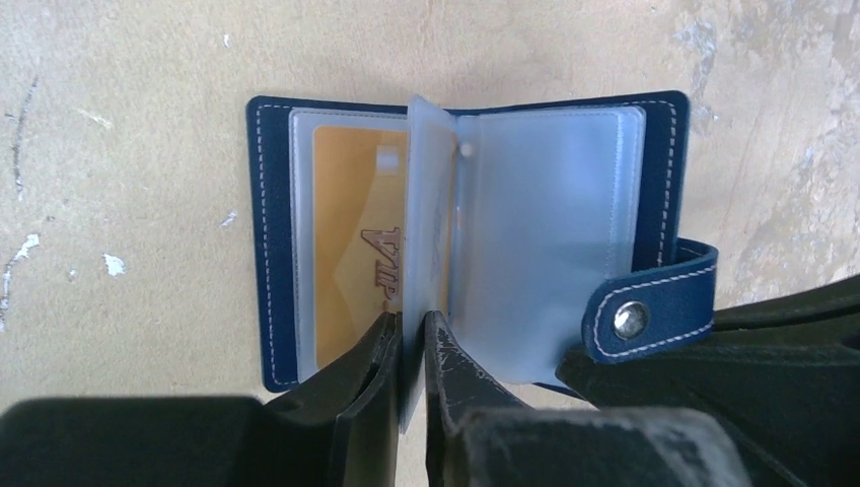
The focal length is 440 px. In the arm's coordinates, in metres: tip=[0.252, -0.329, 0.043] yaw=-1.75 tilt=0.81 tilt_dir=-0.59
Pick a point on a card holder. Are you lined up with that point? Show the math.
Card holder: at (539, 246)
Spot straight below the gripper: (386, 301)
Gap right in the image: about 0.032 m
Gap up in the image: about 0.027 m
Image right, in the arm's axes = (cos(yaw), sin(yaw)) = (cos(-1.75), sin(-1.75)) = (-0.178, -0.984)
Image up, in the arm's axes = (-sin(yaw), cos(yaw)) = (0.984, -0.178)
Move = gap right * image right + gap up * image up = 0.032 * (-0.178, -0.984) + 0.027 * (0.984, -0.178) = (0.021, -0.036) m
New position = tip + move = (0.252, -0.329) + (0.021, -0.036) = (0.273, -0.365) m
Distance to move = sqrt(0.021^2 + (-0.036)^2) = 0.042 m
Lined up (within 0.02 m)? 0.042 >= 0.02, so no
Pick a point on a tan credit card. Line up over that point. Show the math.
Tan credit card: at (359, 154)
Spot straight below the gripper: (386, 301)
Gap right in the image: about -0.017 m
Gap up in the image: about 0.056 m
Image right, in the arm's axes = (cos(yaw), sin(yaw)) = (cos(-1.75), sin(-1.75)) = (-0.178, -0.984)
Image up, in the arm's axes = (-sin(yaw), cos(yaw)) = (0.984, -0.178)
Move = gap right * image right + gap up * image up = -0.017 * (-0.178, -0.984) + 0.056 * (0.984, -0.178) = (0.058, 0.007) m
New position = tip + move = (0.252, -0.329) + (0.058, 0.007) = (0.310, -0.322) m
Distance to move = sqrt(0.058^2 + 0.007^2) = 0.058 m
Lined up already (within 0.02 m)? 0.058 >= 0.02, so no
